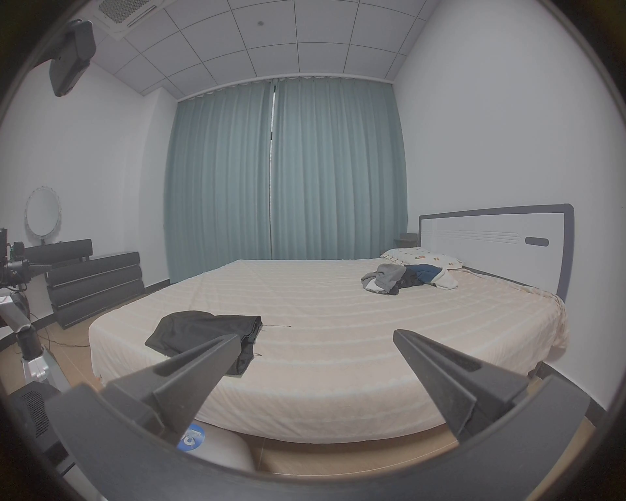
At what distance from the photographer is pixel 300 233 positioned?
1.955 meters

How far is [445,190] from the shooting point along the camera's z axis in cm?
122.5

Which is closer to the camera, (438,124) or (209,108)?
(438,124)

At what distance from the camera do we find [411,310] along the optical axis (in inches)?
22.23

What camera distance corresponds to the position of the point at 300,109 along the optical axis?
69.57 inches

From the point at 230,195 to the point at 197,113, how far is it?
59.49 inches

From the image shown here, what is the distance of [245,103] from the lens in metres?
1.739

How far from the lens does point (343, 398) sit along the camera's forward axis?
26.3cm

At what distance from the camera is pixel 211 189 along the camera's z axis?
188.9 cm

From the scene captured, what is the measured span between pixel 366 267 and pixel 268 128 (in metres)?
1.989

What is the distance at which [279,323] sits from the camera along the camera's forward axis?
0.520 meters

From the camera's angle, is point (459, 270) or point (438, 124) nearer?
point (459, 270)

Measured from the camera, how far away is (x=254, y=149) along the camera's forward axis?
5.996 ft

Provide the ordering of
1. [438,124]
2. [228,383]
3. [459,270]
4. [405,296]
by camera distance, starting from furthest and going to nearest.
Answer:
[438,124] > [459,270] > [405,296] > [228,383]

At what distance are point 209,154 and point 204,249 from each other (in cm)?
126.7

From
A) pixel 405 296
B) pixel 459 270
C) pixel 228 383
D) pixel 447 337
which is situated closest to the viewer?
pixel 228 383

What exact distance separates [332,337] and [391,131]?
245.1cm

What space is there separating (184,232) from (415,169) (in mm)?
3032

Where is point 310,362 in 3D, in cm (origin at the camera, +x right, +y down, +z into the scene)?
(-0.5, 25.6, 34.6)

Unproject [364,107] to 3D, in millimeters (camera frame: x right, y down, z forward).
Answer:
(675, -1881, 1761)

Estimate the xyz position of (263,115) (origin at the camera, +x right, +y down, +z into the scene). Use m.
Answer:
(-0.636, -1.731, 1.769)

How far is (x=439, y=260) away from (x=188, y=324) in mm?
1462

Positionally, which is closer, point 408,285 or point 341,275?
point 408,285
